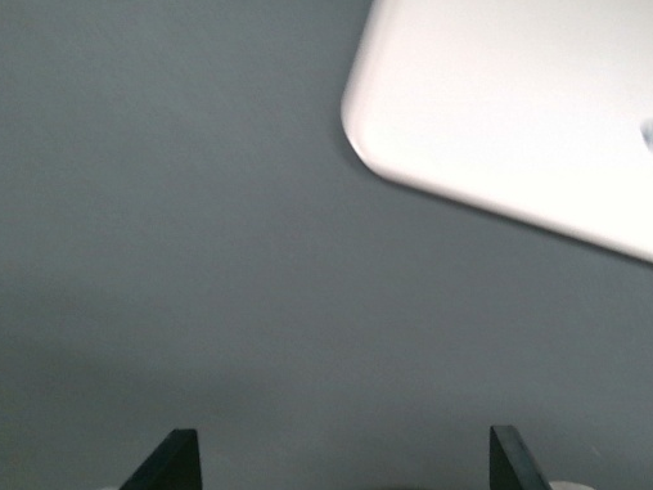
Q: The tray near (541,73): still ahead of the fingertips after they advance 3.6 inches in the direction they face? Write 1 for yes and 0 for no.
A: 1
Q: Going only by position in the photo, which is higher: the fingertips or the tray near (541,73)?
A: the tray near (541,73)
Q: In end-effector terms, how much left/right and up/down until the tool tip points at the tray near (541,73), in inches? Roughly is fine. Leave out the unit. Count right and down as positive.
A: 5, -7
